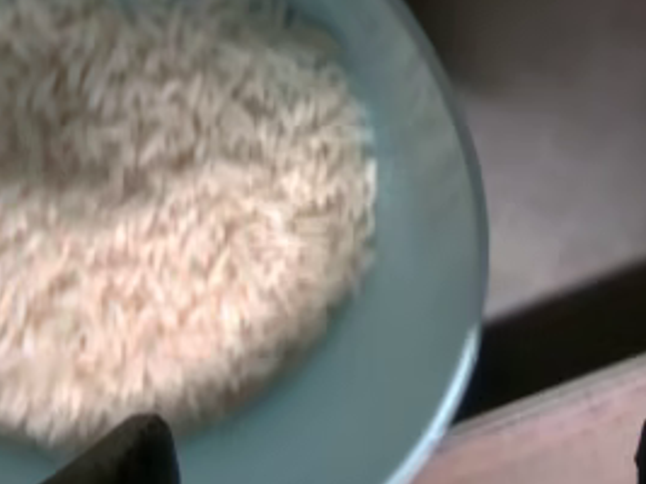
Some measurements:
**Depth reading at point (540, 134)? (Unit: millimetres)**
144

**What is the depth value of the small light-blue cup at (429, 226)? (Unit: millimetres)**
120

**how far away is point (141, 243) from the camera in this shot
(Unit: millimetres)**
136

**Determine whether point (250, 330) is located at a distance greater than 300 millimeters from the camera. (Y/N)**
N

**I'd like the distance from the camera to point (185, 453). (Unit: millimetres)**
149

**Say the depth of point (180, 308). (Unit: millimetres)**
140

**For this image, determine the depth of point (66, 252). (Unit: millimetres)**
136

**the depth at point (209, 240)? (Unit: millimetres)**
136

